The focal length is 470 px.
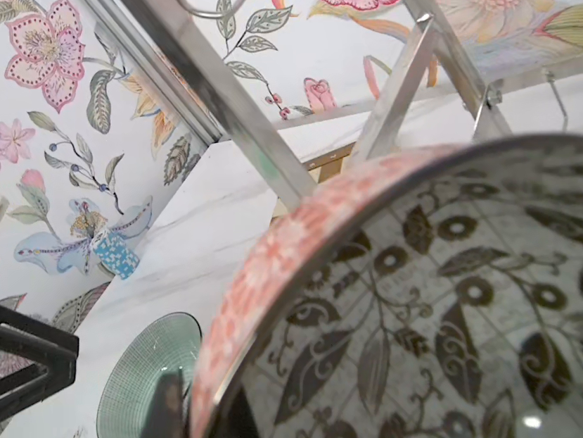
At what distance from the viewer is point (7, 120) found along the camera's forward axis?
64.5 cm

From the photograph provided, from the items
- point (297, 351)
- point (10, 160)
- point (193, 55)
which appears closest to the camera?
point (297, 351)

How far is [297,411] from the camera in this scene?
13.7 cm

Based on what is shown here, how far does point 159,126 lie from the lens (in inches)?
32.51

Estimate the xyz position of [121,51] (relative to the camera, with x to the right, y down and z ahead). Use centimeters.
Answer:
(-30.2, -27.8, 76.6)

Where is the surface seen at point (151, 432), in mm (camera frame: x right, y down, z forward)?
(-23, 31, 79)

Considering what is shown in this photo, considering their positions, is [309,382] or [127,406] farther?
[127,406]

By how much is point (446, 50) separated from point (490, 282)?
0.204 m

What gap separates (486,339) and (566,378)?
0.017 metres

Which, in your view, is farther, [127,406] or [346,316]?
[127,406]

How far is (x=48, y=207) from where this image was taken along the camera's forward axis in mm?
699

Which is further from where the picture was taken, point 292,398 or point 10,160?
point 10,160

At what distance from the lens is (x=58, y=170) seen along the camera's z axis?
705mm

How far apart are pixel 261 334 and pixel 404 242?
0.072 metres

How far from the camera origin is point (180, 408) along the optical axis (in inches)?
3.30

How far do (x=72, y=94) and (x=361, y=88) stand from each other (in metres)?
0.461

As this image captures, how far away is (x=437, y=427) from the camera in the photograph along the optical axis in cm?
15.1

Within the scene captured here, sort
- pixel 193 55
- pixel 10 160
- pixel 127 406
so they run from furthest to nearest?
1. pixel 10 160
2. pixel 127 406
3. pixel 193 55

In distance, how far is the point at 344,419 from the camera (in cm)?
14.5

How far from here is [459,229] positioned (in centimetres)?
13.4

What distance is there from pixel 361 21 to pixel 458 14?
0.104 metres

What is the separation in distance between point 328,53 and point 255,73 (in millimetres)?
140

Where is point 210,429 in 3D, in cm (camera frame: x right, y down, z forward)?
(-1.3, 2.8, 7.5)
